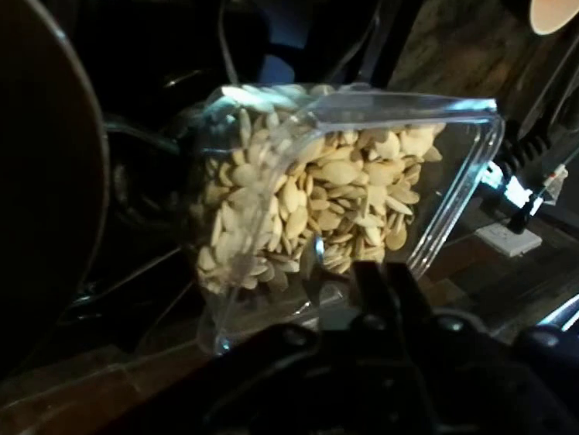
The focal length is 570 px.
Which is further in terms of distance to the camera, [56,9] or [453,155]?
[453,155]

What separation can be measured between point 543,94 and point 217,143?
1.523 ft

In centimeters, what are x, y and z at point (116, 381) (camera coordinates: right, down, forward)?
(-13.3, 12.6, 42.8)

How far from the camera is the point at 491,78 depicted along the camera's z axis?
1.904ft

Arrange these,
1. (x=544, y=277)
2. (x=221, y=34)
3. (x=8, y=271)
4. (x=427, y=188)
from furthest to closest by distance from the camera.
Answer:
(x=544, y=277) > (x=427, y=188) > (x=221, y=34) > (x=8, y=271)

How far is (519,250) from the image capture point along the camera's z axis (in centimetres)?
83.7

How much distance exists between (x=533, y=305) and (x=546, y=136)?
0.195 meters

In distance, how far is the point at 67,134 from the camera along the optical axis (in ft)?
0.626

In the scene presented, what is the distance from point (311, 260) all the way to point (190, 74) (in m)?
0.125

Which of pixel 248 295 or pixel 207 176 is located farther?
pixel 248 295

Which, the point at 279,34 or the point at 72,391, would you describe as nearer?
the point at 279,34

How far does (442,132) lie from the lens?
12.93 inches

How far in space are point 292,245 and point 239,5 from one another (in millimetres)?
132

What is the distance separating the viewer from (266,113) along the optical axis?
253mm

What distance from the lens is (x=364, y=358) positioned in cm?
10.6

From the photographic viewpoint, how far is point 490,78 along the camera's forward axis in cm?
57.8

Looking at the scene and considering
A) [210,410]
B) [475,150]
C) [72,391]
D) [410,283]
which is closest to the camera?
[210,410]

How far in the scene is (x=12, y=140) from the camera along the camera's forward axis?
19.8 cm

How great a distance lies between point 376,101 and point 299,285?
0.119 metres

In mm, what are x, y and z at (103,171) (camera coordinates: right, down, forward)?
(-65, -16, 196)

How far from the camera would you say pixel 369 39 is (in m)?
0.364

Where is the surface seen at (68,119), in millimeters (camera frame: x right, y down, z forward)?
(-73, -32, 186)
